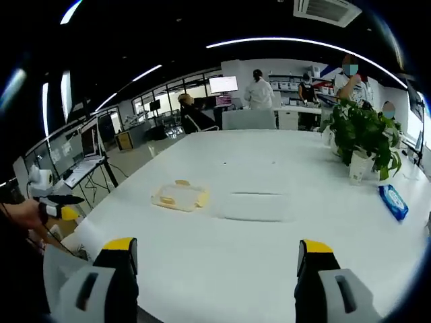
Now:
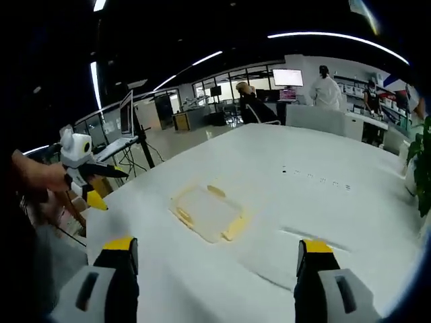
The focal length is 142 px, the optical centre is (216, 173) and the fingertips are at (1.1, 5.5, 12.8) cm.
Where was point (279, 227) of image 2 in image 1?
[231, 192]
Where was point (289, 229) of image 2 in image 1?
[238, 192]
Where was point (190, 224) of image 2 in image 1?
[173, 205]
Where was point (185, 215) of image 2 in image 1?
[168, 200]
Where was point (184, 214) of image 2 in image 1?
[167, 200]
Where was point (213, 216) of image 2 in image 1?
[186, 197]
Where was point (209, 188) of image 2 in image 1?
[176, 182]
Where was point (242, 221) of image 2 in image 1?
[206, 194]
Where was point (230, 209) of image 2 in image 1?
[196, 191]
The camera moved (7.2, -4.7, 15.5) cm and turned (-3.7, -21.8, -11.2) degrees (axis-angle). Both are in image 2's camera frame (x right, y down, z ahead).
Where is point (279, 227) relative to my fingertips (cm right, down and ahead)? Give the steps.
Match in image 1: (231, 192)
Lens distortion: too large to triangulate
Depth ≈ 23.8 cm
Right of the camera ≈ 11.9 cm
Down from the camera ≈ 10.5 cm
Offset = (right, down, depth) − fingertips = (11.9, 10.5, 23.8) − (1.1, 5.5, 12.8) = (10.8, 5.0, 11.0) cm
Would closing now pinch that exact spot? no
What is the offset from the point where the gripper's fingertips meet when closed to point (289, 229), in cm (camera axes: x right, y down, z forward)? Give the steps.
Match in image 1: (238, 192)
Lens distortion: too large to triangulate
Depth ≈ 22.8 cm
Right of the camera ≈ 13.7 cm
Down from the camera ≈ 10.8 cm
Offset = (right, down, depth) − fingertips = (13.7, 10.8, 22.8) − (1.1, 5.5, 12.8) = (12.6, 5.3, 10.0) cm
Would closing now pinch that exact spot? no
